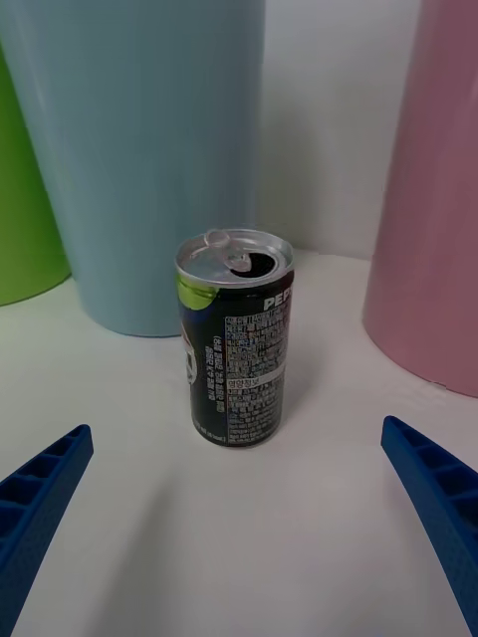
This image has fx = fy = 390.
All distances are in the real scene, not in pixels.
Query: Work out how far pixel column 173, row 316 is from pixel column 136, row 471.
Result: Just about 0.11 meters.
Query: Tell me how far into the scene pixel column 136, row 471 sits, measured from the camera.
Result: 0.20 meters or so.
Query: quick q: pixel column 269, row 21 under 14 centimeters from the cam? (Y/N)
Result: N
